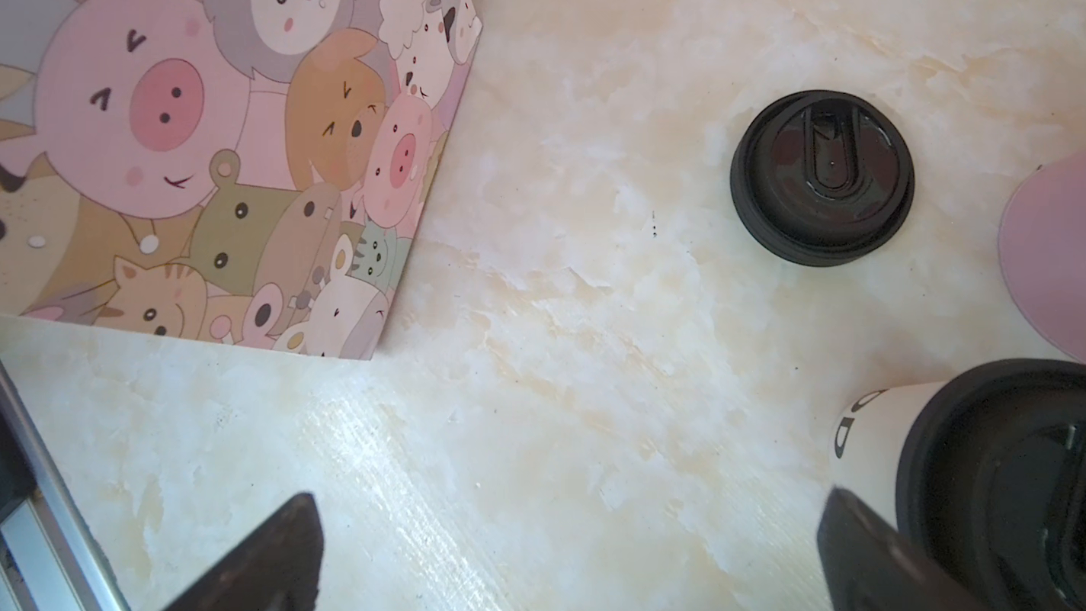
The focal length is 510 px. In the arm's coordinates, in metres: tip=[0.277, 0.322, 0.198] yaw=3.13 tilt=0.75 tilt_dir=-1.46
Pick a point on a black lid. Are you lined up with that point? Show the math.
Black lid: pixel (822, 183)
Where the gripper would land, going straight down: (605, 436)
Gap right in the picture ≈ 0.113 m
Gap up in the picture ≈ 0.117 m
Picture right, in the arm's axes = (cos(yaw), sin(yaw)) = (cos(3.13), sin(3.13)) = (-1.000, 0.012)
Picture up, in the arm's axes = (-sin(yaw), cos(yaw)) = (-0.012, -1.000)
Move = gap right × picture right + gap up × picture up = 0.113 × (-1.000, 0.012) + 0.117 × (-0.012, -1.000) = (-0.114, -0.116) m
New position = tip + move = (0.277, 0.322) + (-0.114, -0.116) = (0.163, 0.206) m
Distance to move = √((-0.114)² + (-0.116)²) = 0.163 m
Lined up (within 0.02 m)? 0.163 ≥ 0.02, so no
